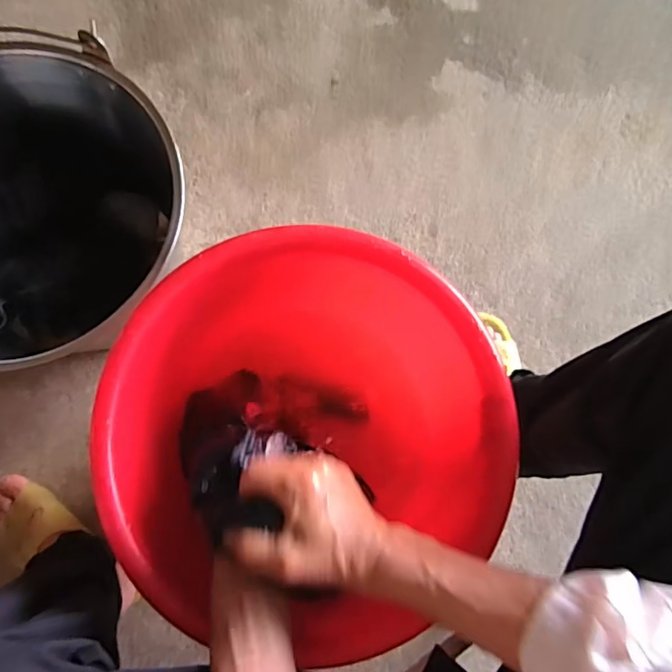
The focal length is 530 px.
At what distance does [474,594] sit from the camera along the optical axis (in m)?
0.344

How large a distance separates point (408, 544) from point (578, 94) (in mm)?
838

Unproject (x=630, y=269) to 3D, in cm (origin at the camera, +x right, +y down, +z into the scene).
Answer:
(48.6, -11.0, 87.0)

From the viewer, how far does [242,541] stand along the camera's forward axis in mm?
374

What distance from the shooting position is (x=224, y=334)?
63.3cm

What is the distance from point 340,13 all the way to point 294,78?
0.462ft

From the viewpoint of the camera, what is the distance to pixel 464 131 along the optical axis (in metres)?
0.875

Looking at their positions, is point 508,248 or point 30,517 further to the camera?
point 508,248

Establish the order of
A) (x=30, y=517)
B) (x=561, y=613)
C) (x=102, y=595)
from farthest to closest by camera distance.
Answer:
1. (x=30, y=517)
2. (x=102, y=595)
3. (x=561, y=613)

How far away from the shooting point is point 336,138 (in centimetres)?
86.3

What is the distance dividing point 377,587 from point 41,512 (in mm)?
538

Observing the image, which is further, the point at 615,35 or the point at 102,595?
the point at 615,35

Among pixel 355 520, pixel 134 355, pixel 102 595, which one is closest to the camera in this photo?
pixel 355 520

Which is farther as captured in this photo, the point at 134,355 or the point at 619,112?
the point at 619,112

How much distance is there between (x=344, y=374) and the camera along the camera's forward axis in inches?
26.09

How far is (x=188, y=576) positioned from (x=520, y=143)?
80.4 centimetres

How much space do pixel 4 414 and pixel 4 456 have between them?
0.193 feet

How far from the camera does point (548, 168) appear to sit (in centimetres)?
87.8

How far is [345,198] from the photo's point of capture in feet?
2.768

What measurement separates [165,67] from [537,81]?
616 mm

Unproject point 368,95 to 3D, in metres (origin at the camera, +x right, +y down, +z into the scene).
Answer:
(0.054, -0.394, 0.873)

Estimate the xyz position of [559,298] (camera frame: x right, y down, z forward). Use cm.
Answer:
(35.8, -6.0, 84.8)

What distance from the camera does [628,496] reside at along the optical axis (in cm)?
38.7
